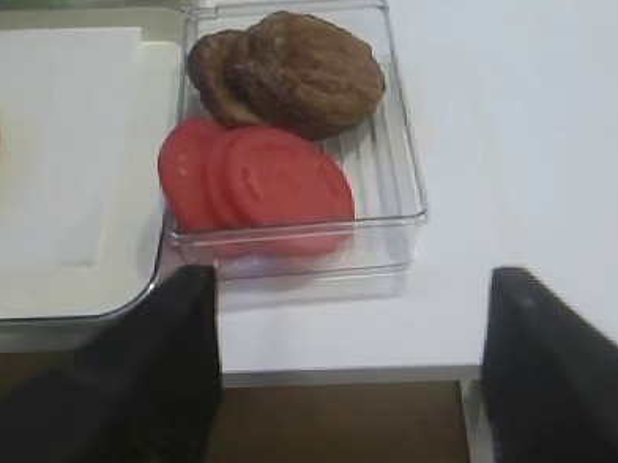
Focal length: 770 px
Q: I want to know how far the point at [183, 298] is from the camera. (Unit: centimetres) Say it as you would aloud.
A: Ten centimetres.
Q: Depth check: is the point at [71, 43] in front of the point at [115, 225] from the camera's point of view?
A: No.
Q: Check: the point at [70, 142] nearer than 32 centimetres to camera?
A: No.
Q: What's the distance from my viewpoint to the point at [68, 133]? (Unit: centimetres) Say it as you would aloud.
A: Forty-nine centimetres.
Q: What depth would a depth sensor at the camera report for the point at [240, 244]? (Unit: centimetres) Say it as you would aloud.
A: Forty centimetres.
Q: Camera-to-point at [57, 459] range? (Unit: centimetres) Say it as you would aloud.
A: Seven centimetres.
Q: Compute the norm of the vector from the point at [183, 298] to the point at [70, 142]. (Unit: centimetres) Say it as you would aloud.
A: Forty-one centimetres.
